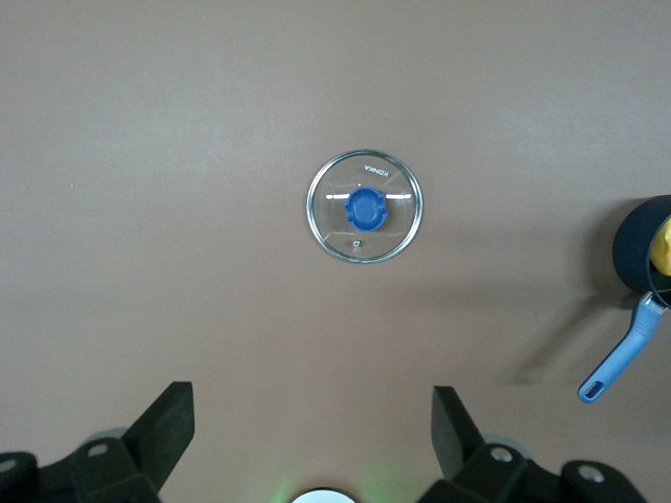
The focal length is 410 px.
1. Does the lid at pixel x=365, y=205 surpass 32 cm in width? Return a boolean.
false
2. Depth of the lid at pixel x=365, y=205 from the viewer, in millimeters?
approx. 562 mm
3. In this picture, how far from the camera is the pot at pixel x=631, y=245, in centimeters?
approx. 57.6 cm
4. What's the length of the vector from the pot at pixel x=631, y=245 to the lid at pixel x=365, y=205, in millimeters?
approx. 387 mm
